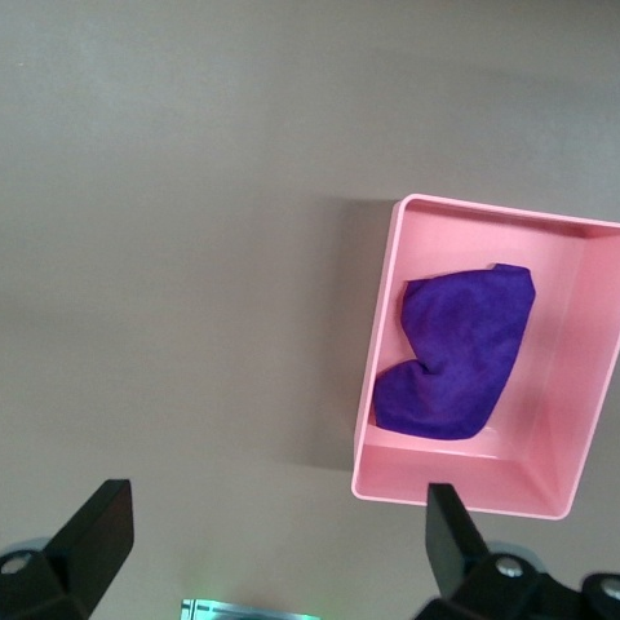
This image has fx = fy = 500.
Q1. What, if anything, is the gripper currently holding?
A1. Nothing

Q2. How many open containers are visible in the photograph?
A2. One

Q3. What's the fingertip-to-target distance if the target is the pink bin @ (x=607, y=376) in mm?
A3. roughly 448 mm

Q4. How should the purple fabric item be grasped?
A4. Pinch a raised fold of the fabric between the fingers and lift it gently upwards.

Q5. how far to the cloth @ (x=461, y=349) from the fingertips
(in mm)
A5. Around 426 mm to the cloth @ (x=461, y=349).

